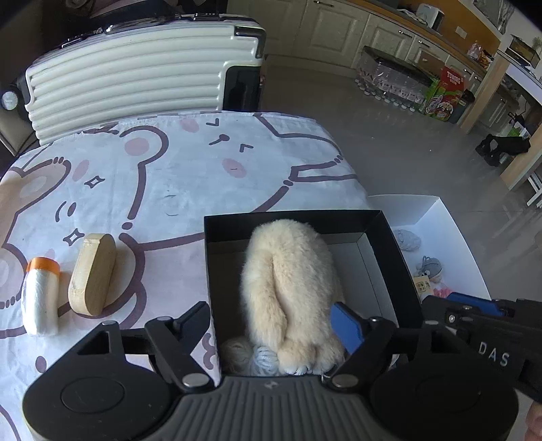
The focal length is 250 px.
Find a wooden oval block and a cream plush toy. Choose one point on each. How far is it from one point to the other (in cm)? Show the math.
Wooden oval block: pixel (92, 271), depth ≈ 20.8 cm
Cream plush toy: pixel (288, 291), depth ≈ 19.9 cm
Difference in the image plane ≈ 19.2 cm
Depth difference = 20.8 − 19.9 = 0.9 cm
Distance = √(difference in the image plane² + depth difference²) = √(19.2² + 0.9²) = 19.2 cm
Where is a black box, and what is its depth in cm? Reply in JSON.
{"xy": [389, 244], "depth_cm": 26.5}
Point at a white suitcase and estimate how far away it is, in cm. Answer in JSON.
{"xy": [134, 78], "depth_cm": 32.2}
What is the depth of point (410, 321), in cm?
23.2
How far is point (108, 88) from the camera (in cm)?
31.6
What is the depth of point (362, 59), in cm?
100.4
